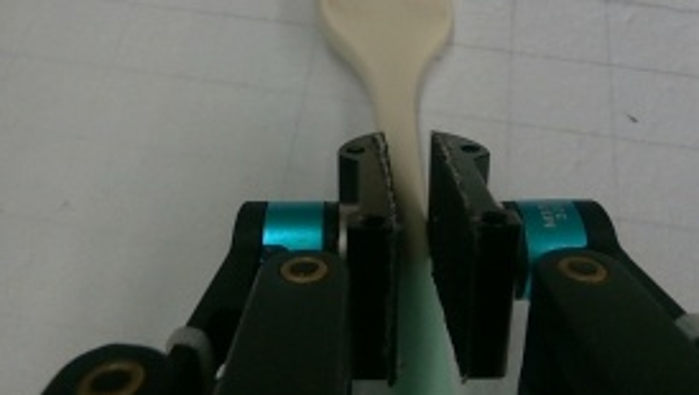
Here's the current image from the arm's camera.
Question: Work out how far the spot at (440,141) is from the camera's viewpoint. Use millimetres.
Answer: Approx. 93 mm.

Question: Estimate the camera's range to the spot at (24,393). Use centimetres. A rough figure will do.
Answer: Approx. 11 cm.

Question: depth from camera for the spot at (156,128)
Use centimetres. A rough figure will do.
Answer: Approx. 13 cm.

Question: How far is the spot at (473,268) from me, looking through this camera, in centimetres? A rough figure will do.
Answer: Approx. 7 cm.

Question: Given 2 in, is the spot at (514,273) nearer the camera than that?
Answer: Nope.

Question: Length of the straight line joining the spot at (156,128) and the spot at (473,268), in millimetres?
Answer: Approx. 84 mm.

